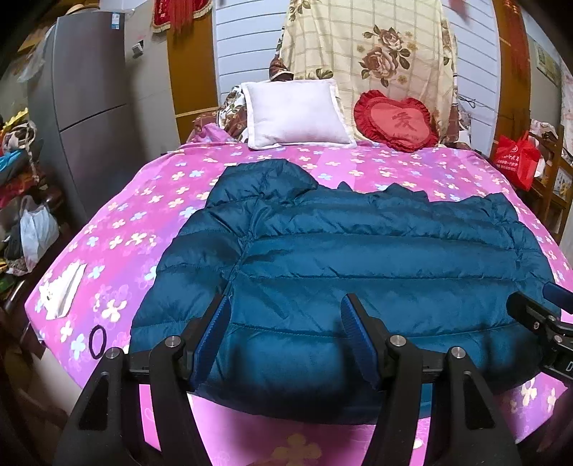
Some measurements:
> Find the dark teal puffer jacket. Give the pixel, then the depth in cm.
(358, 258), 18.5 centimetres
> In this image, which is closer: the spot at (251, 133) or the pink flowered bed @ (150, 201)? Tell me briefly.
Going with the pink flowered bed @ (150, 201).
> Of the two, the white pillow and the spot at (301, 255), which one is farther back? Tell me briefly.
My answer is the white pillow.
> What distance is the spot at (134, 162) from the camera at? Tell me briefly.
Close to 109.5 centimetres.
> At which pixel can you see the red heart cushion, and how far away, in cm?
(398, 124), 84.0 centimetres
